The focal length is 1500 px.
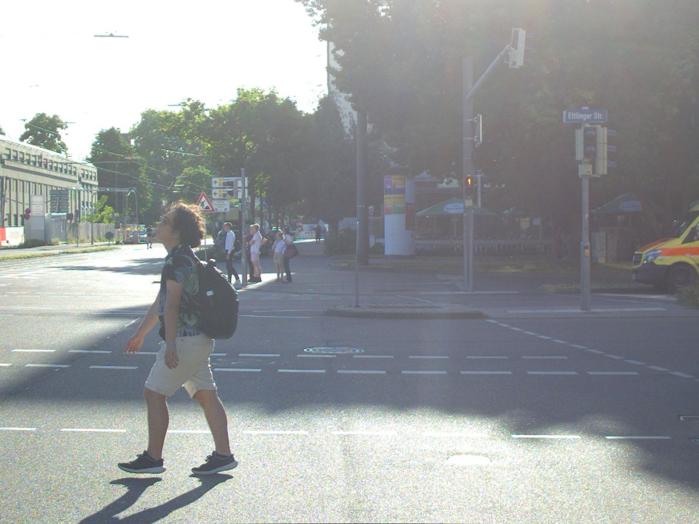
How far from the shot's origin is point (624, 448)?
1127 cm

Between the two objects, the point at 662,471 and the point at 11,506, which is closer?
the point at 11,506

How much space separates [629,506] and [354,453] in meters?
2.43

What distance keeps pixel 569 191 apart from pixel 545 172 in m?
2.73

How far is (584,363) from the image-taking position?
58.7ft

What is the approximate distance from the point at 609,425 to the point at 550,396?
6.93 ft

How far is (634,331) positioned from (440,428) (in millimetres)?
10567

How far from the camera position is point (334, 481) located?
9454 millimetres

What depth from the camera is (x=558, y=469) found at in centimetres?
1019

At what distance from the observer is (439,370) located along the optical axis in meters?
16.9

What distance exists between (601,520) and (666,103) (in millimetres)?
35976

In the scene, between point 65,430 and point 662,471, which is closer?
point 662,471

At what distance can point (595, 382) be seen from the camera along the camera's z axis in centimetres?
1584

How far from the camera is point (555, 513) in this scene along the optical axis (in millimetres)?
8561

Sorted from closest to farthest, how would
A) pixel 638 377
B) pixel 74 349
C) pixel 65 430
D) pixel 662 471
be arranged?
1. pixel 662 471
2. pixel 65 430
3. pixel 638 377
4. pixel 74 349

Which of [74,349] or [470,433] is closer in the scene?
[470,433]

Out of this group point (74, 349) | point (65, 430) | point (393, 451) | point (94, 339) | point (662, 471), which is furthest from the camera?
point (94, 339)

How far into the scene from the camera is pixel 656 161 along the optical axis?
1710 inches

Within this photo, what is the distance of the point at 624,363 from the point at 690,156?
29916mm

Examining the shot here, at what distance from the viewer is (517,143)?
44.9 m

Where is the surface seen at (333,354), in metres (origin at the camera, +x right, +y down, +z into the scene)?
(-0.20, 1.16, 18.71)

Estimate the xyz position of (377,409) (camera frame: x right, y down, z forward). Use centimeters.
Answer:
(25, 131, 1337)

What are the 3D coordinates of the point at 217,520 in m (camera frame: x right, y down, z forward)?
(-0.72, 1.40, 8.15)
